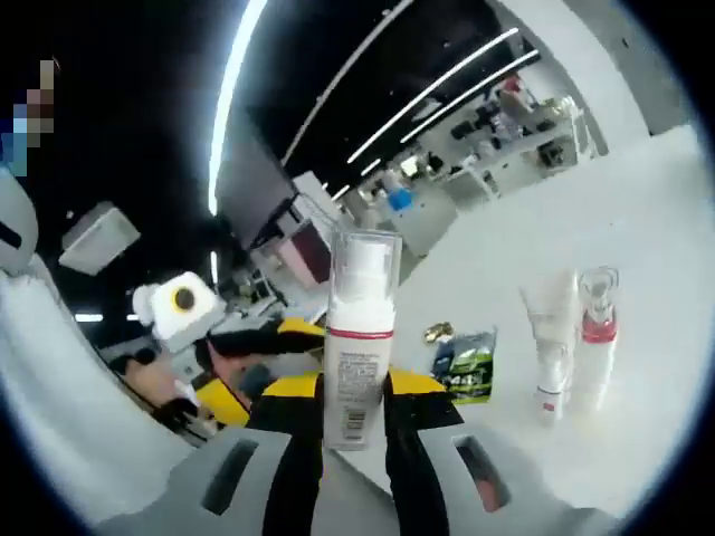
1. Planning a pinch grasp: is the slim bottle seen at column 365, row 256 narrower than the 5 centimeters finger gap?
yes
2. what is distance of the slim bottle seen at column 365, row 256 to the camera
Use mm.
Estimated at 88 millimeters.
